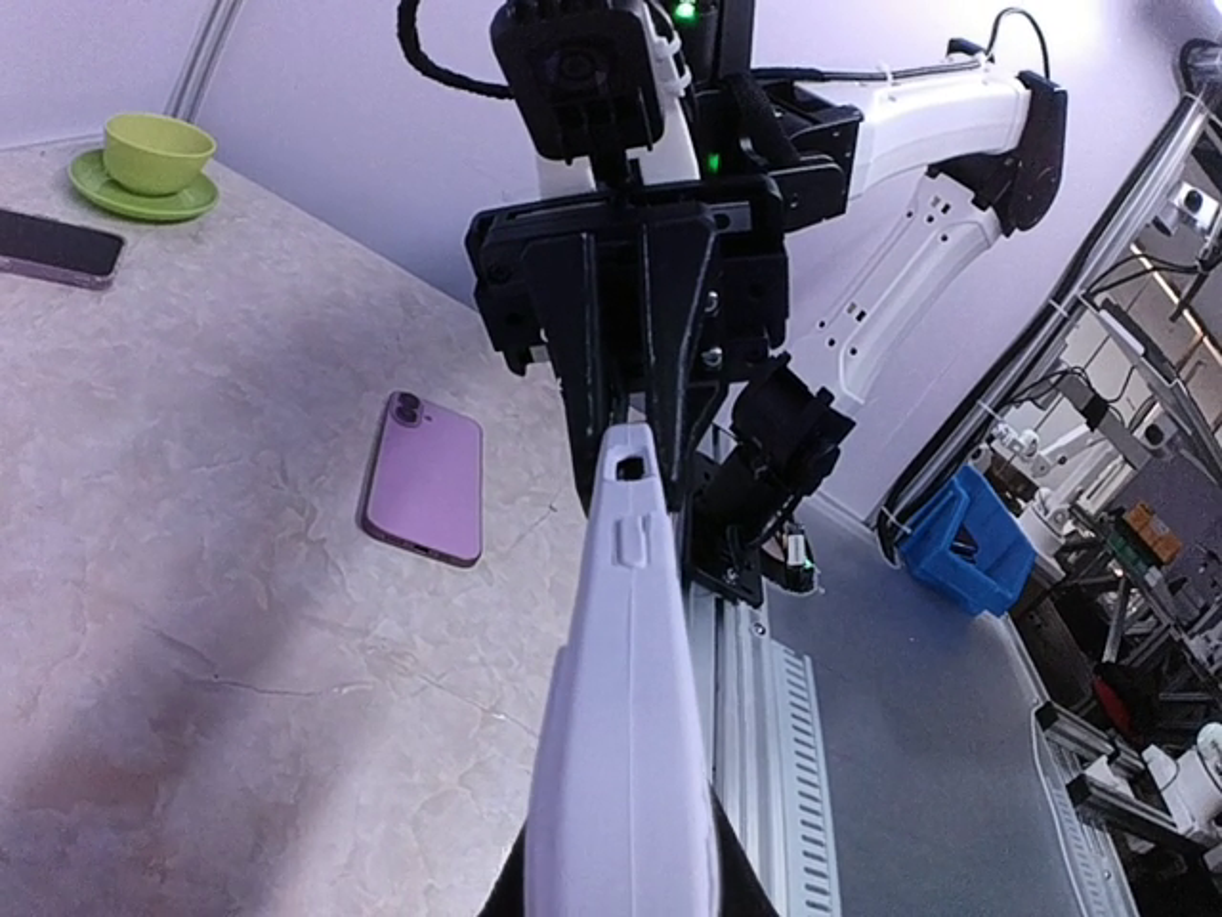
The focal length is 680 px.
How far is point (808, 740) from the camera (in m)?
0.403
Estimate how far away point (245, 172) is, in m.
0.691
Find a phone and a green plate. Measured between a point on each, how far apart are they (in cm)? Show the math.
Phone: at (422, 507), depth ≈ 38.1 cm
Green plate: at (197, 199), depth ≈ 49.0 cm
Offset in the image plane ≈ 36.5 cm
Depth offset = 49.0 - 38.1 = 10.9 cm
Total distance = √(offset in the image plane² + depth offset²) = √(36.5² + 10.9²) = 38.1 cm
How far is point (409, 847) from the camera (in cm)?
22.3
